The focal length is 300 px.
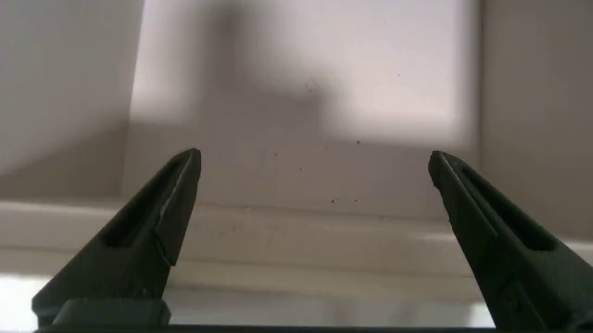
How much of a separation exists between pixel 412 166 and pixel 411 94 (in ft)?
0.220

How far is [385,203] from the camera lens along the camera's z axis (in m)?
0.275

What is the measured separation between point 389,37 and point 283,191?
17.5 cm

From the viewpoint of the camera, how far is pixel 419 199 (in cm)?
27.3

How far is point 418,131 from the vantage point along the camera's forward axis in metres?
0.279

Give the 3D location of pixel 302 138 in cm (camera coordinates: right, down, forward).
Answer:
(0.8, -2.4, 27.8)

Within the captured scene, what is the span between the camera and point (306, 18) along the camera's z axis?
281 mm

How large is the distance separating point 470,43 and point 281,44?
6.97 inches

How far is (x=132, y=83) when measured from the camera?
274 millimetres

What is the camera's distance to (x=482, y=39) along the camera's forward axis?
0.924 ft

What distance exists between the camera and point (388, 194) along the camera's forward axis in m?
0.276

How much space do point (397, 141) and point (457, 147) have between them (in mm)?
54

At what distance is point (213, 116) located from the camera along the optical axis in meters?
0.277

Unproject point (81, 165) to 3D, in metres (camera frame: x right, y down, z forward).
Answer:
(-0.159, 0.001, 0.226)

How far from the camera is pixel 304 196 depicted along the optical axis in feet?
0.900

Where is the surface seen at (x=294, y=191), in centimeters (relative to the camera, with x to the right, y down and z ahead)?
(0.0, 2.4, 27.5)

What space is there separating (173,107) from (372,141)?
0.606 feet

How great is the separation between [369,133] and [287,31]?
12.1 centimetres
